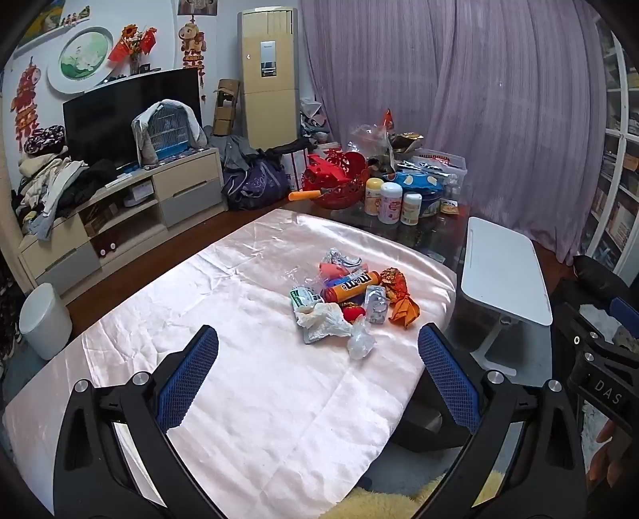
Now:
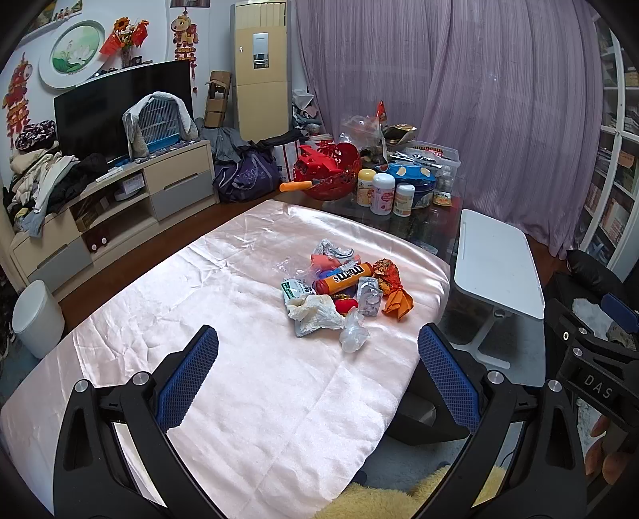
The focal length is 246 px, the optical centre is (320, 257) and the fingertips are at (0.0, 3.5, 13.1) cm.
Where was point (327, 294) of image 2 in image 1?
[335, 302]
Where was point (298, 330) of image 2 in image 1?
[306, 337]
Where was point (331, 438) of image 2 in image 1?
[337, 443]
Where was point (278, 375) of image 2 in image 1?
[286, 381]
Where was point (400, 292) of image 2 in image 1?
[407, 300]
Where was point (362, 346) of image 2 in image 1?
[369, 353]
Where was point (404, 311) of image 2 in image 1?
[410, 319]
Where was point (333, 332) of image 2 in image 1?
[341, 339]
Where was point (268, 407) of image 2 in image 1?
[276, 412]
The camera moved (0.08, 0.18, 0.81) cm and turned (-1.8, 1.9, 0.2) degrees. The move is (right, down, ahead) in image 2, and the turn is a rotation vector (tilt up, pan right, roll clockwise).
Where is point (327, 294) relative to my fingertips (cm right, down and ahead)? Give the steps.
Match in image 1: (335, 302)
Lens distortion: small
With the camera's turn undone = (335, 302) rotated by (1.8, -1.9, -0.2) degrees = (327, 294)
Parallax in x = 327 - 327 = 0 px, too small to triangulate
Depth ≈ 37.4 cm
Right of the camera = (x - centre x) × depth / focal length = (327 - 320) × 37.4 / 246 = 1.1 cm
Down from the camera = (y - centre y) × depth / focal length = (294 - 257) × 37.4 / 246 = 5.6 cm
From the fingertips = (right, down, depth) - fingertips = (1.1, 5.6, 37.4) - (0.0, 3.5, 13.1) = (1.1, 2.1, 24.3) cm
Would closing now pinch that exact spot? no
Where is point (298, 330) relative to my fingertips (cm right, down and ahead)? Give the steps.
Match in image 1: (306, 337)
Lens distortion: small
With the camera's turn undone = (306, 337) rotated by (1.8, -1.9, -0.2) degrees = (298, 329)
Parallax in y = 329 - 330 = -1 px, too small to triangulate
Depth ≈ 33.9 cm
Right of the camera ≈ -3.1 cm
Down from the camera ≈ 10.4 cm
From the fingertips = (right, down, depth) - fingertips = (-3.1, 10.4, 33.9) - (0.0, 3.5, 13.1) = (-3.1, 6.9, 20.8) cm
Would closing now pinch that exact spot? no
